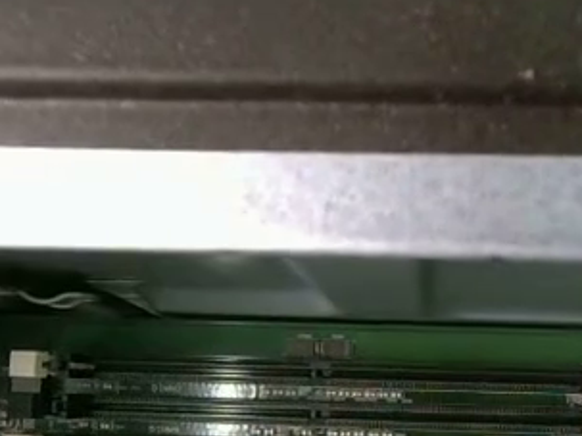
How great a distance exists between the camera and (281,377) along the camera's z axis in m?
0.196

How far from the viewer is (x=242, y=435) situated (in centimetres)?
19.4

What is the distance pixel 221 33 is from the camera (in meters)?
0.052

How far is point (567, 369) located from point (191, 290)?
0.097 metres

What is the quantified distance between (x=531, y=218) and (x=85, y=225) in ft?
0.095

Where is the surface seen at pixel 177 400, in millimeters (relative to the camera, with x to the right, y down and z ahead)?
(-29, 47, 199)

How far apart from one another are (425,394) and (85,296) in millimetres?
87

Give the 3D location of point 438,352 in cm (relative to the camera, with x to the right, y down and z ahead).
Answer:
(3.8, 3.4, 19.0)

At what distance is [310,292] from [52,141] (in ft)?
0.438

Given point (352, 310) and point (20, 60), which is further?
point (352, 310)

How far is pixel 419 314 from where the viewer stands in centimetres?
18.5

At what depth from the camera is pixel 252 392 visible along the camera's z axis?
196mm

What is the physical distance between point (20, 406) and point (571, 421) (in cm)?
13.5

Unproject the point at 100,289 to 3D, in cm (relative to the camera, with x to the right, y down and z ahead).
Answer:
(-4.6, 1.8, 19.3)

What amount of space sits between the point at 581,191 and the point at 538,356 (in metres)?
0.150

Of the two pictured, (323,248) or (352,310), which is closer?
(323,248)

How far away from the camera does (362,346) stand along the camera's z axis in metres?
0.194

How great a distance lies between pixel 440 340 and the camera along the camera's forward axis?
0.191m

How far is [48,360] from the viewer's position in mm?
194

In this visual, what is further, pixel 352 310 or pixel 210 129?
pixel 352 310

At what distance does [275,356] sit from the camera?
0.649 ft
